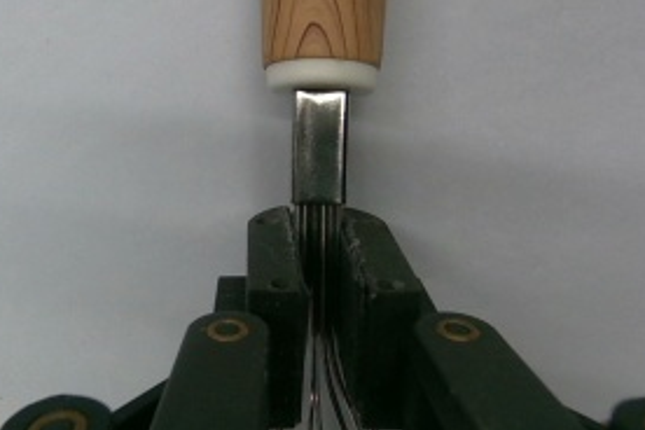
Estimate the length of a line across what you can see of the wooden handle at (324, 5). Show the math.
True size ≈ 1.9 cm
Edge pixels: (262, 5), (384, 5)
Apparent size = 384 − 262 = 122 px
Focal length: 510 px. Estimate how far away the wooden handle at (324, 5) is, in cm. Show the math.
Depth = focal length × true size / apparent size = 510 × 1.9 / 122 = 7.9 cm
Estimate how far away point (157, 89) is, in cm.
11.1
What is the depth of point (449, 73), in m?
0.101
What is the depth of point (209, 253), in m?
0.115
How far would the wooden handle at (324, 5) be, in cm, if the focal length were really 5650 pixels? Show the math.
Depth = focal length × true size / apparent size = 5650 × 1.9 / 122 = 88.0 cm
